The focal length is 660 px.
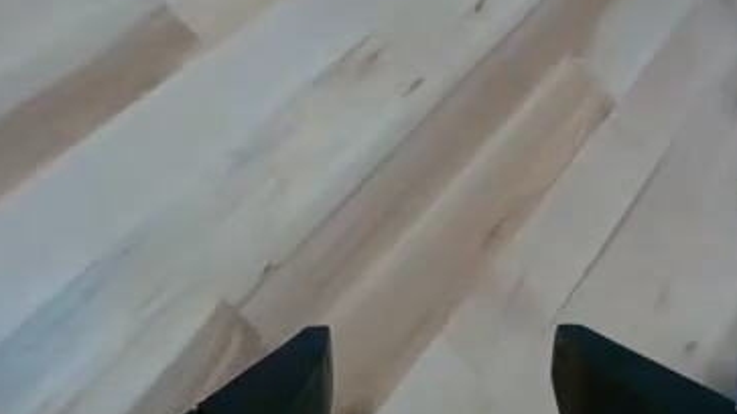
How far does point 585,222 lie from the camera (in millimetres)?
370

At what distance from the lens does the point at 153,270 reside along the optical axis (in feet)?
0.918

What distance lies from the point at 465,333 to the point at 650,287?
126mm

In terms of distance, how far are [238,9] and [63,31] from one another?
8.3cm

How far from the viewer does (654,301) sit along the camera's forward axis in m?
0.368

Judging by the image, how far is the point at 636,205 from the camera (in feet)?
1.275

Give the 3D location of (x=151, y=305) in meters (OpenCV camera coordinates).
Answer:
(-0.091, 0.041, 0.275)

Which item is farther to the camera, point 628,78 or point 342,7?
point 628,78

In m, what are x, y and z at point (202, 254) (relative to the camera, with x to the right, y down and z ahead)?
(-0.073, 0.021, 0.289)

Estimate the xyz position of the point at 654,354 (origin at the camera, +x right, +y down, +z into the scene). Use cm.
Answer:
(15.8, 8.1, 35.5)

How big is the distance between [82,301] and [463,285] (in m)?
0.175

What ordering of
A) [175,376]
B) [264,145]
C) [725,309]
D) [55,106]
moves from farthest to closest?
[725,309] > [264,145] > [55,106] > [175,376]

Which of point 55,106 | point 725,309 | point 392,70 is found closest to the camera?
point 55,106

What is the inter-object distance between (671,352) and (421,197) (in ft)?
0.550

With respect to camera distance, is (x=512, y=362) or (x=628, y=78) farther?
(x=628, y=78)

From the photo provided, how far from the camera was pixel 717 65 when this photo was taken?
46.1 centimetres

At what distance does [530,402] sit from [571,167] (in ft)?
0.459

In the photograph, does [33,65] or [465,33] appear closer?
[33,65]

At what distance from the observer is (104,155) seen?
0.951ft

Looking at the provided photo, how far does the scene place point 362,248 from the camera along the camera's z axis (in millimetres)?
317

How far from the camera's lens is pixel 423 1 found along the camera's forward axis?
1.263ft

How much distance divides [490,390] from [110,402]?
171 millimetres

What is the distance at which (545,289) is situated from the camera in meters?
0.345
